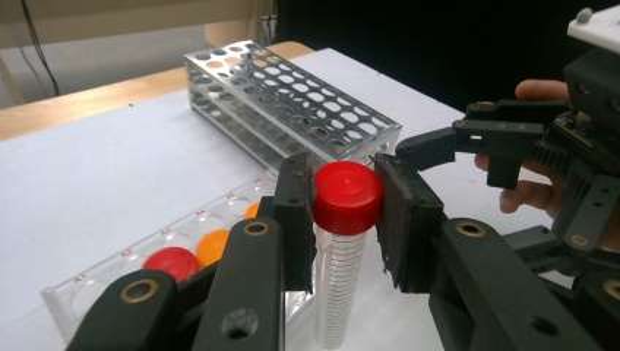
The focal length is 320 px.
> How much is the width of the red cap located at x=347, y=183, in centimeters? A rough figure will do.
2
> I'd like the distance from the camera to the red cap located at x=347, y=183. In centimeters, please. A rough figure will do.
10
